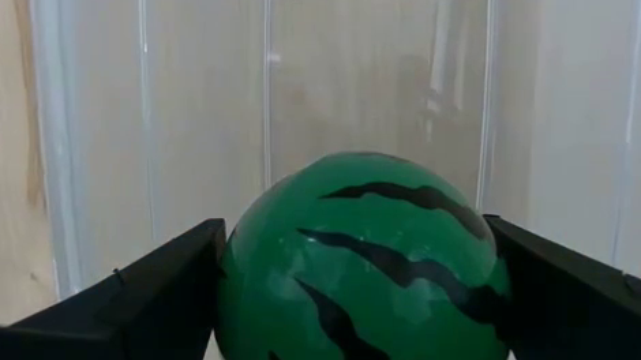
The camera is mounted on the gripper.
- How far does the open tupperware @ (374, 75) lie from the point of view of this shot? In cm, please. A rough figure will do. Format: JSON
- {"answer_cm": 15}
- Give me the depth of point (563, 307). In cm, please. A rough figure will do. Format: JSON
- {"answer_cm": 8}
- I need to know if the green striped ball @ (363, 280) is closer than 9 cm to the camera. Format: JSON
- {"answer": true}
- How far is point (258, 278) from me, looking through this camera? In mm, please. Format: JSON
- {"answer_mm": 74}
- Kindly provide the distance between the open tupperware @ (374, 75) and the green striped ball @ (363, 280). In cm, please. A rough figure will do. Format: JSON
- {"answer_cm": 10}
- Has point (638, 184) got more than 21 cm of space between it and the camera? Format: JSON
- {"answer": false}
